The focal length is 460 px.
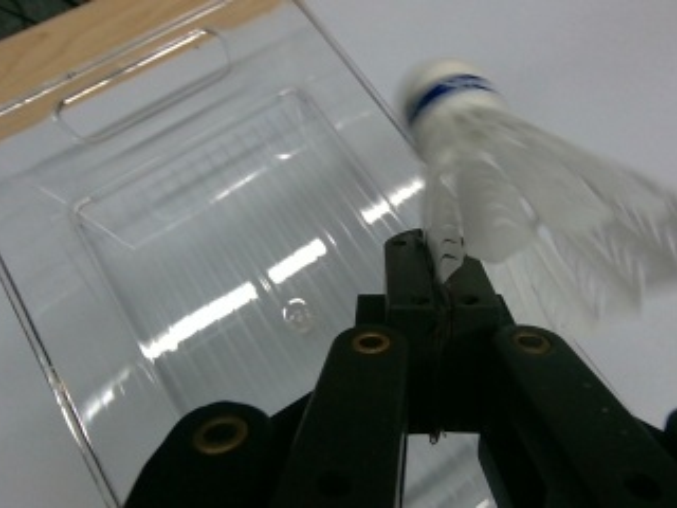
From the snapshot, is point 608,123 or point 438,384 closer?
point 438,384

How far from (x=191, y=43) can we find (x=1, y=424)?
23.7 cm

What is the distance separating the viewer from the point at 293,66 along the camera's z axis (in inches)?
11.44

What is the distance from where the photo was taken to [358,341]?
76mm

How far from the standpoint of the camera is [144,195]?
270mm

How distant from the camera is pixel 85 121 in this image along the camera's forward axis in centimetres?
28.7

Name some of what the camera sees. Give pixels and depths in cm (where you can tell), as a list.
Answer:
- shuttlecock (523, 200)
- tray (28, 212): 27.1 cm

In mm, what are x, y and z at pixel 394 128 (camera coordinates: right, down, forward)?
(34, -75, 273)

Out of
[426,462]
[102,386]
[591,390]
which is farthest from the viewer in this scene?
[102,386]

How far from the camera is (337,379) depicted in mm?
67

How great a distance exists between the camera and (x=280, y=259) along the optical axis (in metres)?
0.254

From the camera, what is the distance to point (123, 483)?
8.90 inches

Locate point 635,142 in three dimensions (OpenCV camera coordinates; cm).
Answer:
(17.9, -6.7, 26.0)

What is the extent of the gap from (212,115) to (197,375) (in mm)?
151

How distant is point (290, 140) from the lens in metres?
0.275

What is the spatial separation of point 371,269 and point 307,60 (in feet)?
0.467

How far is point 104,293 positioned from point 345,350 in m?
0.220

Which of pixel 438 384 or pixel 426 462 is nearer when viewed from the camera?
pixel 438 384
